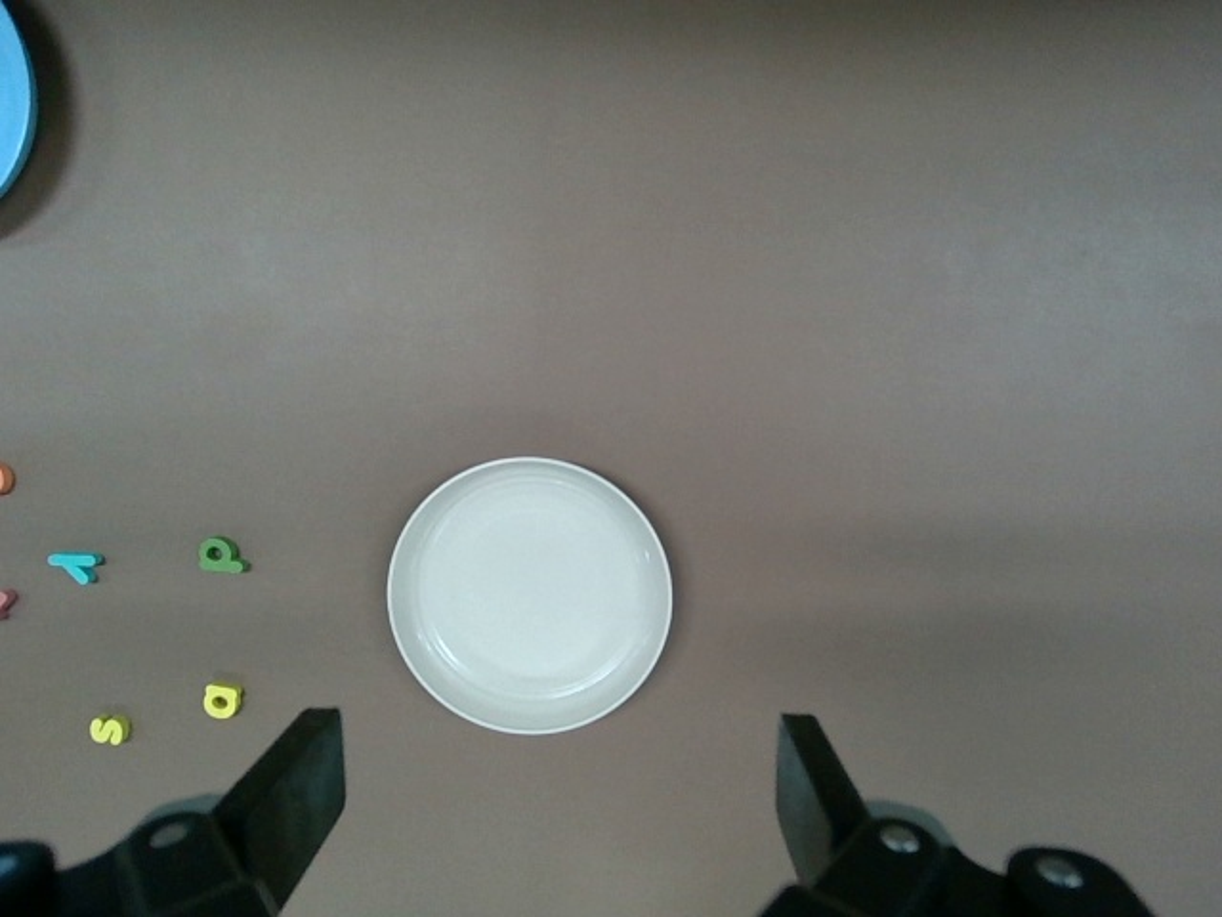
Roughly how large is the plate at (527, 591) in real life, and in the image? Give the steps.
True size ~ 19.7 cm
Edges: (388, 595), (671, 595)
Size in the image = 671 - 388 = 283 px
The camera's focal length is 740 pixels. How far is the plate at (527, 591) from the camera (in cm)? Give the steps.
Distance from the camera = focal length * true size / size in the image = 740 * 19.7 / 283 = 51.5 cm
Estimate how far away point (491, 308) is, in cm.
51.6
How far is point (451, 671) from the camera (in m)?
0.54
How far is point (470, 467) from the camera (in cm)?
52.9
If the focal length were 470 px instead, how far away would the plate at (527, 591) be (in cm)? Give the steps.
Distance from the camera = focal length * true size / size in the image = 470 * 19.7 / 283 = 32.7 cm
